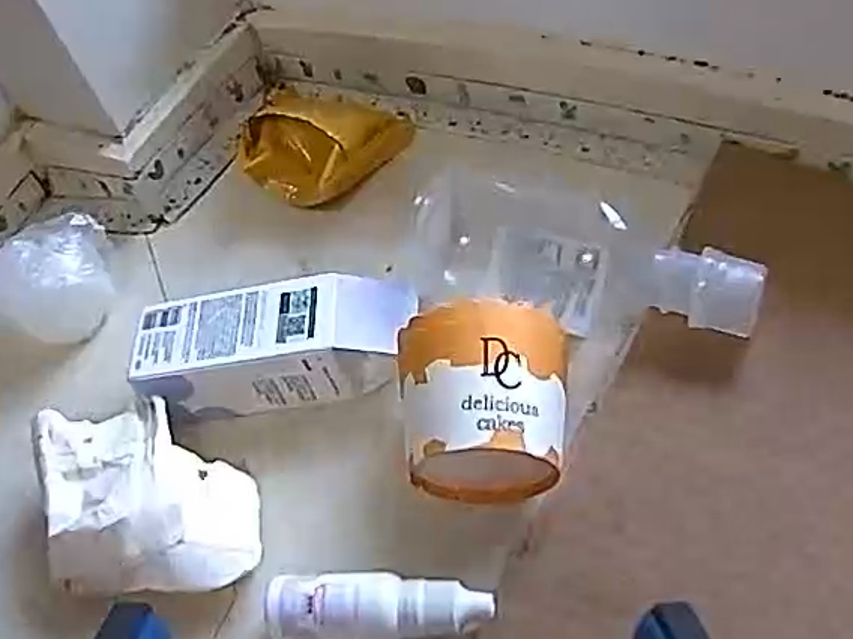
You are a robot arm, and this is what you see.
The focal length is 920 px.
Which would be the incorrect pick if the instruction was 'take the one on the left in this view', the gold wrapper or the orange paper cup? the orange paper cup
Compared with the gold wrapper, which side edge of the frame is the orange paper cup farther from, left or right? left
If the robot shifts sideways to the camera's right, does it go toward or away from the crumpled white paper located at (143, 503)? away from
